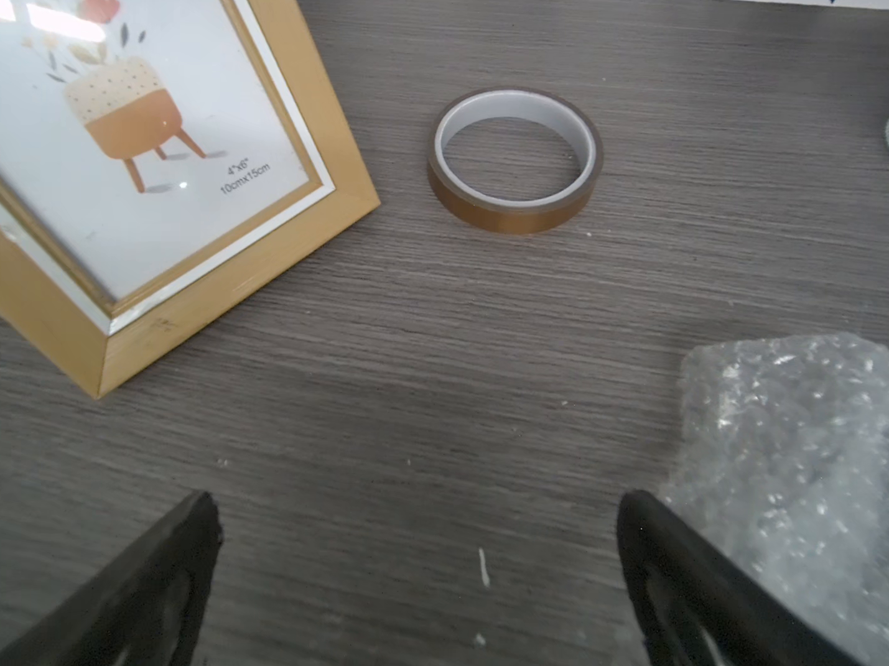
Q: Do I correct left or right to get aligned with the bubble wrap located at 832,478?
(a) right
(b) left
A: (a) right
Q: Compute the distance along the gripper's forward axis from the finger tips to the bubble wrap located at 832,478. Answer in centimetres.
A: 1.7 cm
